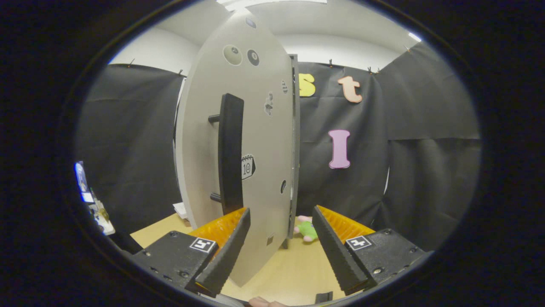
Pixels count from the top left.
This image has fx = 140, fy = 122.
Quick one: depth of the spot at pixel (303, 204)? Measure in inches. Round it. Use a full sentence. From the lens, the spot at pixel (303, 204) is about 39 inches away.
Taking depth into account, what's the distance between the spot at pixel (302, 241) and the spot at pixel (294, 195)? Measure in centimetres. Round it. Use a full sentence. The spot at pixel (302, 241) and the spot at pixel (294, 195) are 35 centimetres apart.
